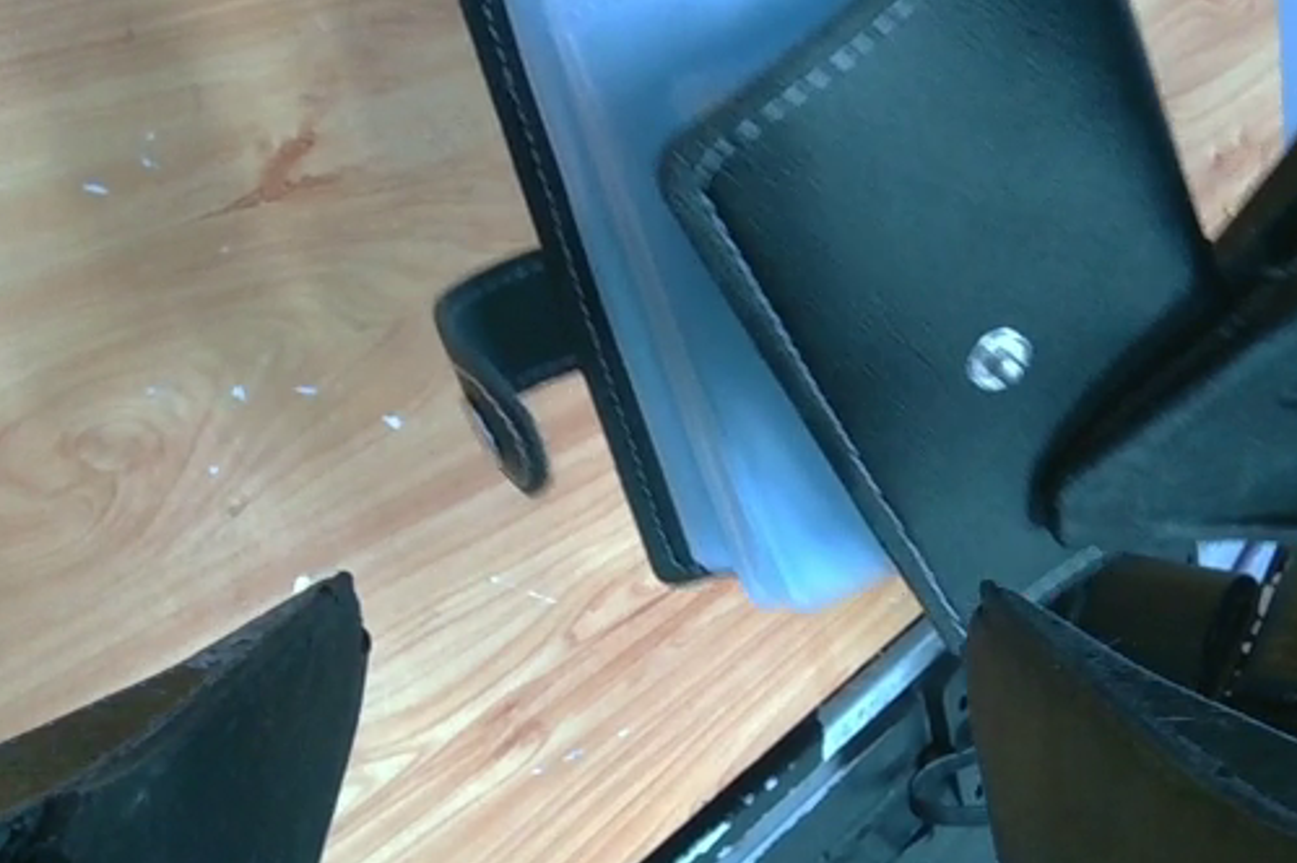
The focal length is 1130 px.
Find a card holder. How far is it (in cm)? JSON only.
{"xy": [905, 235], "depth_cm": 13.1}
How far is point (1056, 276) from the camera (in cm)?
14.2
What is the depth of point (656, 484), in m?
0.17
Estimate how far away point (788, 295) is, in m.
0.13
